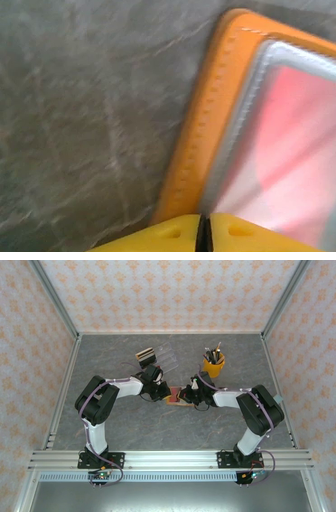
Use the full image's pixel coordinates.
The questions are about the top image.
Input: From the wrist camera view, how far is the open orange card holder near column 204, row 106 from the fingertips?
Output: Looks like 0.035 m.
